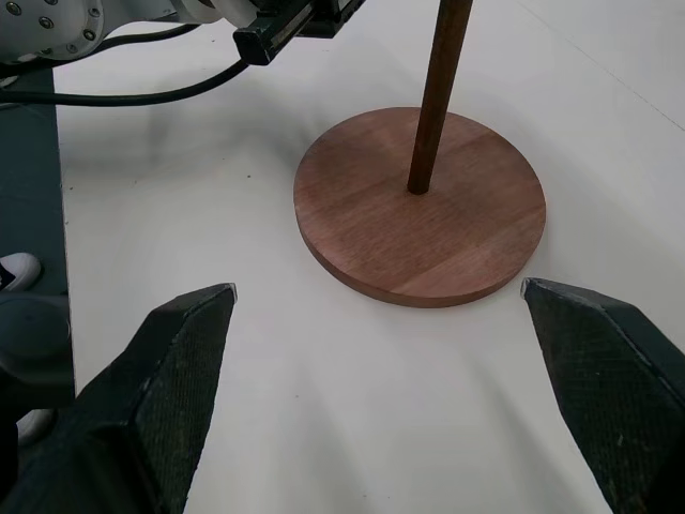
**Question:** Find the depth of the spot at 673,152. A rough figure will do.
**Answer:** Estimated at 11 inches.

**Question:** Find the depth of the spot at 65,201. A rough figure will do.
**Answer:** Estimated at 10 inches.

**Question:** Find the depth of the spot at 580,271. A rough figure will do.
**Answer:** Estimated at 9 inches.

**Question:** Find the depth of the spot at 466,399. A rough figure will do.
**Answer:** Estimated at 7 inches.

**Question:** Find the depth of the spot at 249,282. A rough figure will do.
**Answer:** Estimated at 9 inches.

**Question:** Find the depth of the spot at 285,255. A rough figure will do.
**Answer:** Estimated at 9 inches.

